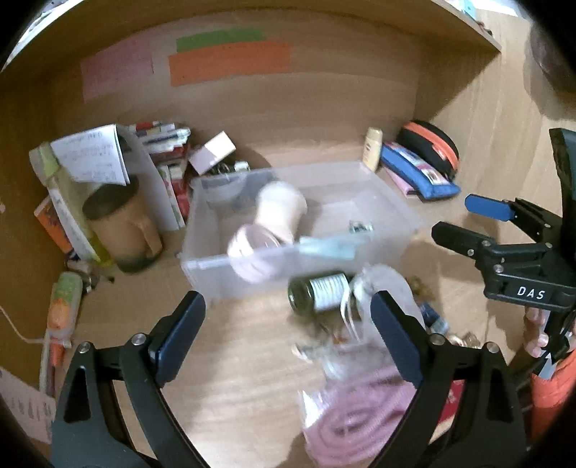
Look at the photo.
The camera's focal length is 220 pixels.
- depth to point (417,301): 9 in
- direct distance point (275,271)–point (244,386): 5 in
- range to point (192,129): 13 in
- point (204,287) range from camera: 8 in
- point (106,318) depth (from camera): 8 in
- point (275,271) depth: 9 in
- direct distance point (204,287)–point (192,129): 11 in
